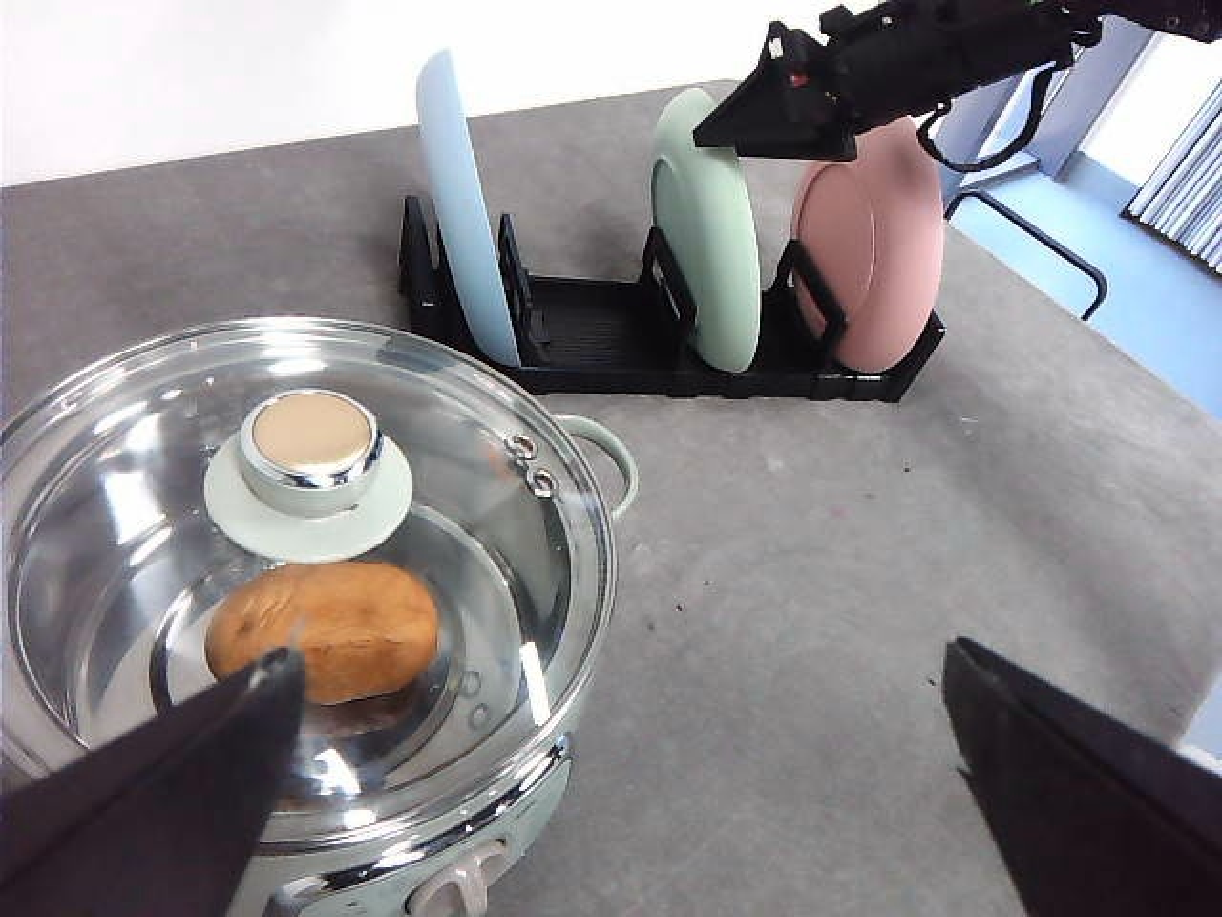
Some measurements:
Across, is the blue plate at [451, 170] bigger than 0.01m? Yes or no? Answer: Yes.
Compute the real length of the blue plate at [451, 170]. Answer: 0.177m.
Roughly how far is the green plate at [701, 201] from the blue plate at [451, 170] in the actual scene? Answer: 0.159m.
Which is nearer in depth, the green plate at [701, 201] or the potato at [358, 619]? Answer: The potato.
